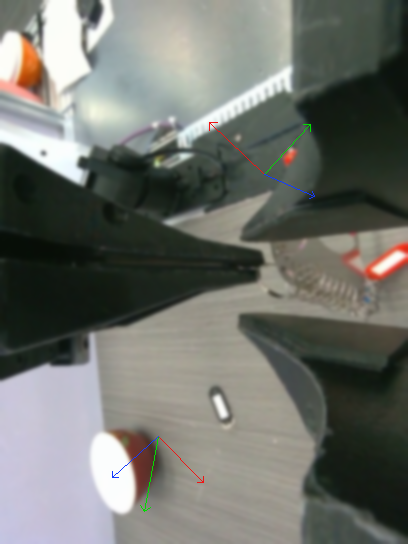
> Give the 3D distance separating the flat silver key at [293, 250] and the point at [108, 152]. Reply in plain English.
In the real scene, the flat silver key at [293, 250] and the point at [108, 152] are separated by 28.6 cm, point to point.
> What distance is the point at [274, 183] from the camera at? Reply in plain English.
The point at [274, 183] appears at a camera distance of 38.2 cm.
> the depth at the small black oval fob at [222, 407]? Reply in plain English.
The range from the camera to the small black oval fob at [222, 407] is 43.4 cm.
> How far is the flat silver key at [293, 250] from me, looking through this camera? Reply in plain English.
Along the camera's viewing axis, the flat silver key at [293, 250] is 18.0 cm out.
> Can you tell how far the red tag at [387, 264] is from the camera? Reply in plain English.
The red tag at [387, 264] has a depth from the camera of 28.4 cm.
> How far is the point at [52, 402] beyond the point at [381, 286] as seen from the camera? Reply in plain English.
The point at [52, 402] sits deeper in the scene than the point at [381, 286], by 28.5 cm.
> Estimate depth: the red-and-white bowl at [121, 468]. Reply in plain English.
The red-and-white bowl at [121, 468] appears at a camera distance of 52.7 cm.
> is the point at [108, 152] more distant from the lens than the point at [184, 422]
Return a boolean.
false
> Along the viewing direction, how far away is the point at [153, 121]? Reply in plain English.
The picture puts the point at [153, 121] at a depth of 51.5 cm.
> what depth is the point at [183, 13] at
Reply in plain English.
The point at [183, 13] appears at a camera distance of 46.7 cm.
